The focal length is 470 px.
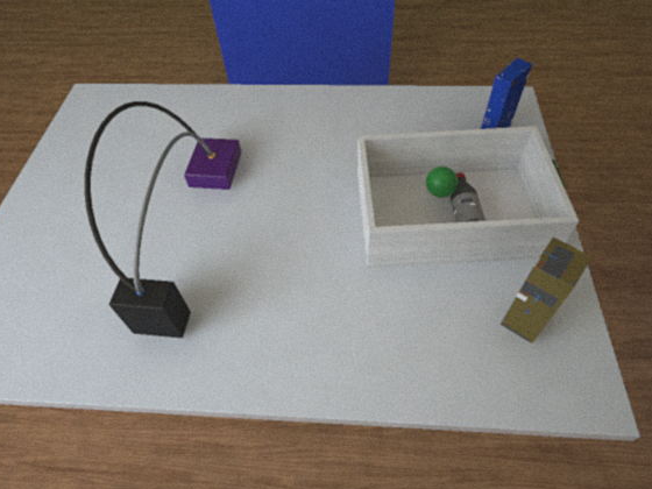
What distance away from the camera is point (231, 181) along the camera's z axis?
3.623ft

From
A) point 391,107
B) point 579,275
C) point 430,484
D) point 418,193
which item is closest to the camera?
point 579,275

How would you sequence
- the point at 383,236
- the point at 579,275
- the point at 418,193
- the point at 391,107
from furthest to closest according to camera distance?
the point at 391,107
the point at 418,193
the point at 383,236
the point at 579,275

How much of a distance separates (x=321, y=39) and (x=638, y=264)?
1765 millimetres

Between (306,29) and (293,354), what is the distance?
76.16 inches

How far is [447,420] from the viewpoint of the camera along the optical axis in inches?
30.81

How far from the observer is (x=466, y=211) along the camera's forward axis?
3.167 ft

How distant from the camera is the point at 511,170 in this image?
3.610ft

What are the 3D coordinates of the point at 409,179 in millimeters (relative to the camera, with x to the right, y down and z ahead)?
(192, -149, 1096)

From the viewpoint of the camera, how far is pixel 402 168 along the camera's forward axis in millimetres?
1085

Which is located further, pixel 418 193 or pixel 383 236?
pixel 418 193

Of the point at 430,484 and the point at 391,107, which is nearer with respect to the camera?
the point at 391,107

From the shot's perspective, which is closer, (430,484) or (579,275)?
(579,275)

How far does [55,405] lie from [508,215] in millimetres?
956

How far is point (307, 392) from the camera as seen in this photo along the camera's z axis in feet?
2.685

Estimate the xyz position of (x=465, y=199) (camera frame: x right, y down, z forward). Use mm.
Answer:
(288, -93, 982)

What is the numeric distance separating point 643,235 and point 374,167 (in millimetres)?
1597

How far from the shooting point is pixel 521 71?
102.8cm

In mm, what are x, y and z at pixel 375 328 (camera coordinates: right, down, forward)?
(92, 157, 884)

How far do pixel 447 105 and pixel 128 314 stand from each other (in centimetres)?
92.8

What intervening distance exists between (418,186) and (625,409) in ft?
1.887

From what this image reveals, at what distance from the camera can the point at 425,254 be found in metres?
0.930

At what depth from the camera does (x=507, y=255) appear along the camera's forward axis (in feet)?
3.098
